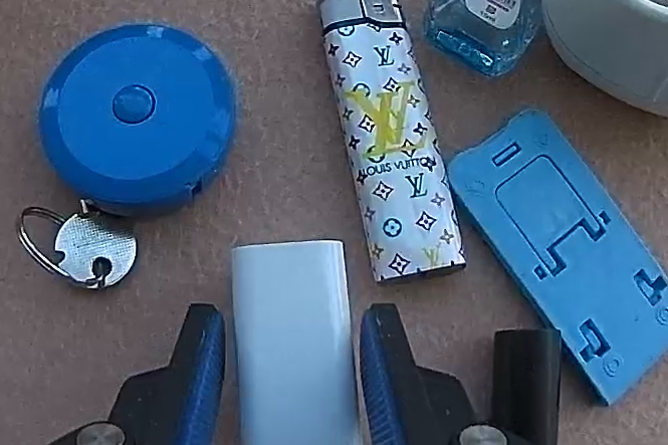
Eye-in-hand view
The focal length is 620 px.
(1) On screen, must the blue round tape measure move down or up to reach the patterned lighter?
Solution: down
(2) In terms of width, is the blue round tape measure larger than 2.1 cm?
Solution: Yes.
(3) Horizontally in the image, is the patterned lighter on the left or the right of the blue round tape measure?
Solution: right
